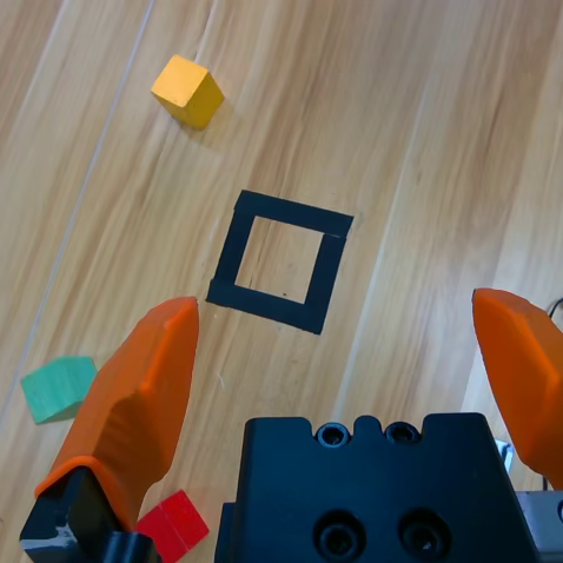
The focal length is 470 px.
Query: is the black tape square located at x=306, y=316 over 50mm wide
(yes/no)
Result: yes
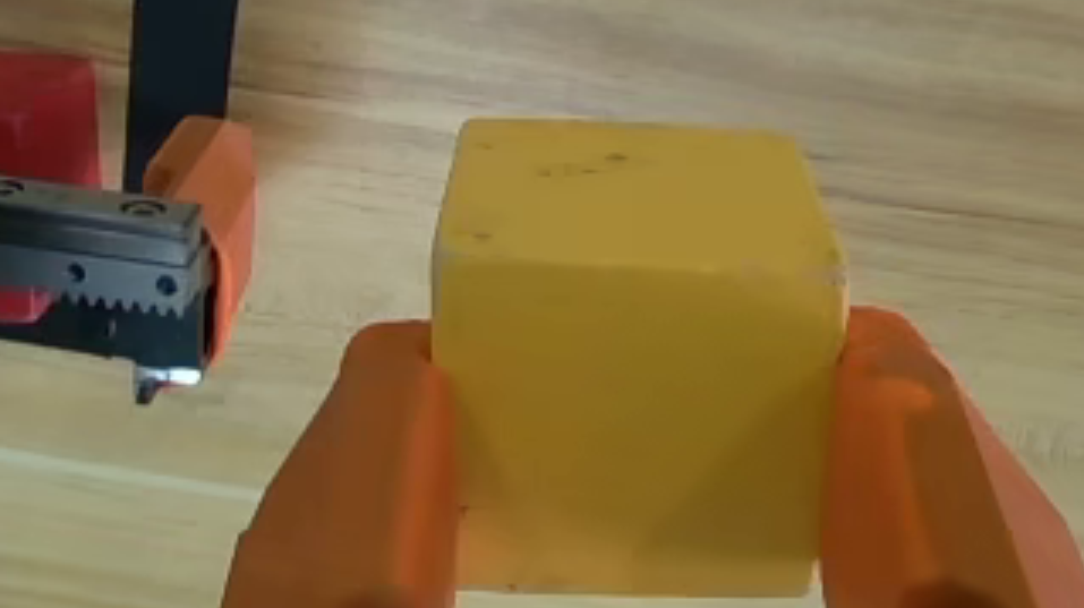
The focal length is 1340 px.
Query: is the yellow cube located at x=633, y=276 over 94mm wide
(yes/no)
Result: no
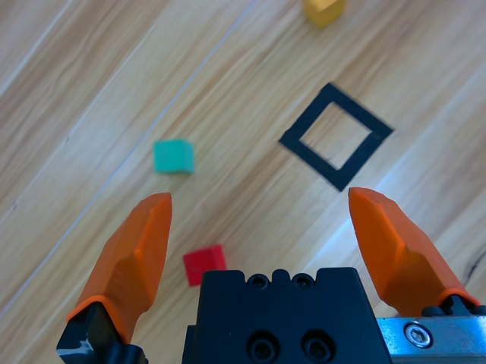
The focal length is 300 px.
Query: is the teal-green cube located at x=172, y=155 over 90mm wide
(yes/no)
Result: no
